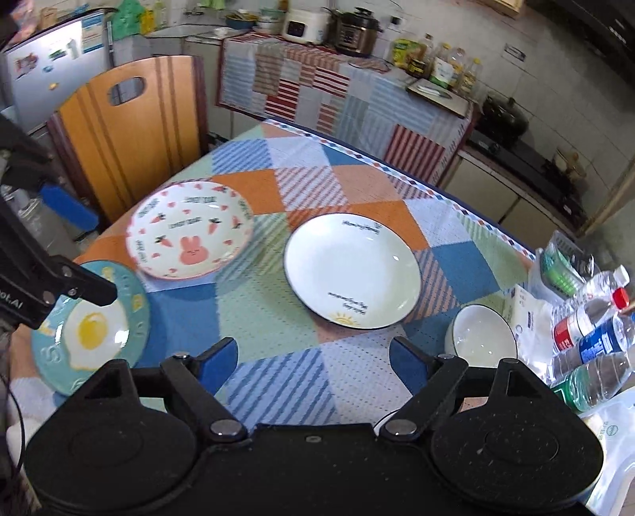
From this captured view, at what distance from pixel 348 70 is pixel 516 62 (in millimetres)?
890

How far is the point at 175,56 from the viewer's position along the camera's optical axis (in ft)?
1.602

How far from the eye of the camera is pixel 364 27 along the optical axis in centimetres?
105.2

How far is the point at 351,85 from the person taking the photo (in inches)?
44.28

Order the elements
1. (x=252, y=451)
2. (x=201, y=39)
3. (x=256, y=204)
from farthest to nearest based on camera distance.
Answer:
(x=201, y=39) > (x=256, y=204) > (x=252, y=451)

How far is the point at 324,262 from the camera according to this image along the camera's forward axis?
416 millimetres

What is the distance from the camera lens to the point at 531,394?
0.215ft

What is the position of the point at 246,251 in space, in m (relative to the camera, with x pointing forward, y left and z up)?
(0.432, 0.097, 0.037)

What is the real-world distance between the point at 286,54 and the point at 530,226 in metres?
1.428

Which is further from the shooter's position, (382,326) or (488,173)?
(488,173)

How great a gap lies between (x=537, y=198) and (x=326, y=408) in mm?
1320

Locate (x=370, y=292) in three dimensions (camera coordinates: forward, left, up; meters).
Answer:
(0.405, -0.080, -0.023)

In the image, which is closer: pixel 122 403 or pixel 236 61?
pixel 122 403

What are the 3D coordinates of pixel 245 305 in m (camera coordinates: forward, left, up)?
(0.382, 0.087, -0.039)

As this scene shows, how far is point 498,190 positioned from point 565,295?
0.891 metres

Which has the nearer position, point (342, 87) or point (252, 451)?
point (252, 451)

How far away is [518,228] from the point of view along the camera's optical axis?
3.783 feet

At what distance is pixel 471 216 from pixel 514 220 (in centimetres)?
84.0

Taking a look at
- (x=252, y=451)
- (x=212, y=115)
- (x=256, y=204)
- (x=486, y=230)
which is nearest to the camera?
(x=252, y=451)

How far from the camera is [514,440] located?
44 mm

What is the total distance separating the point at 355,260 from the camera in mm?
428

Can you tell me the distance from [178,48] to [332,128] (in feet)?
3.914

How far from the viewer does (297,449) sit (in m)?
0.052
